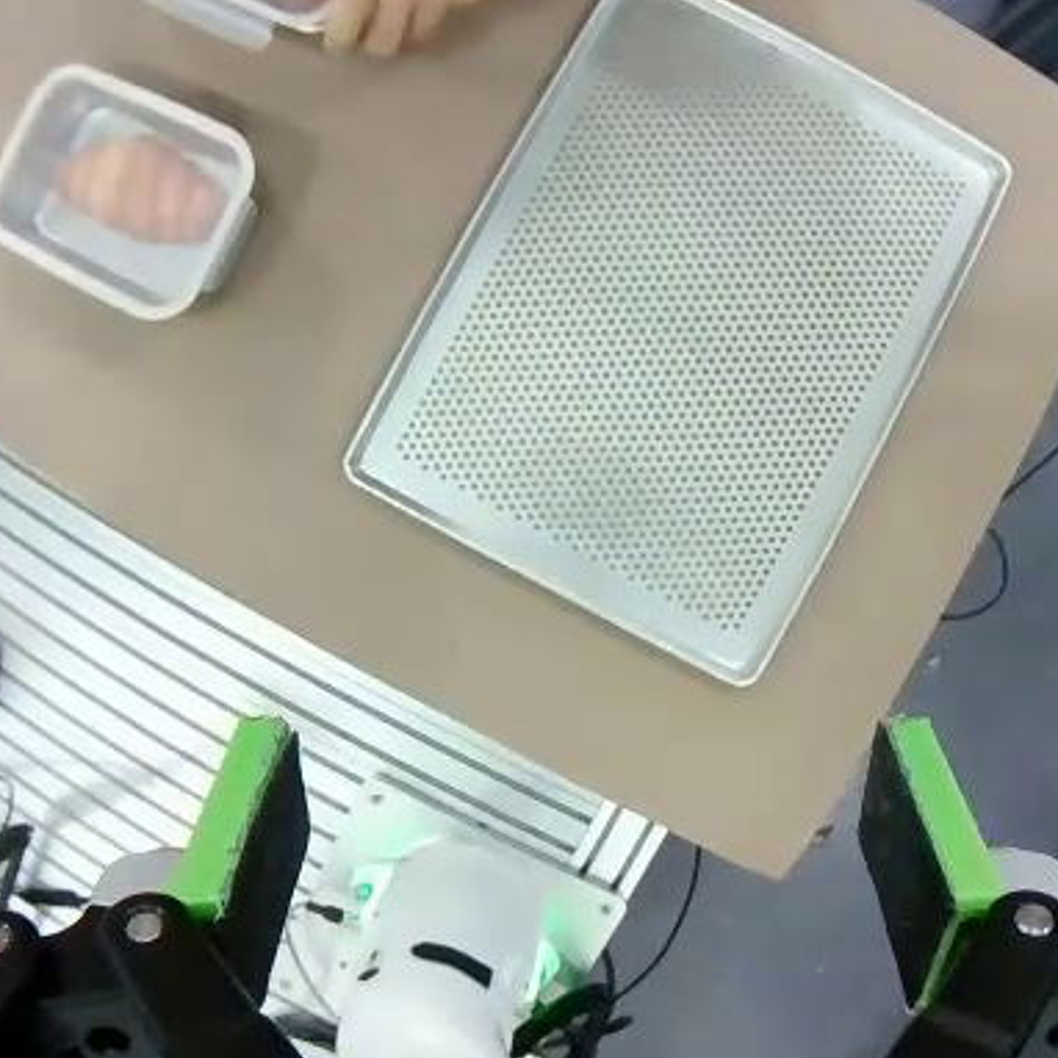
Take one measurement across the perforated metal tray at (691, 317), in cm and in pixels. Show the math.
Physical size ≈ 30.8 cm
Edge pixels: (478, 209), (890, 431)
Size in the image = √((890 − 478)² + (431 − 209)²) = 468 px
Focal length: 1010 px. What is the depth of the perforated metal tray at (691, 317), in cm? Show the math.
Distance from the camera = focal length × physical size ÷ size in the image = 1010 × 30.8 ÷ 468 = 66.5 cm
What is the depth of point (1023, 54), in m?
1.260
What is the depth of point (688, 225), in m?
0.649
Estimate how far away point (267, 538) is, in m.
0.657
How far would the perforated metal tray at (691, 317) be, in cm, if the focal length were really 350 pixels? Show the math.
Distance from the camera = focal length × physical size ÷ size in the image = 350 × 30.8 ÷ 468 = 23.0 cm
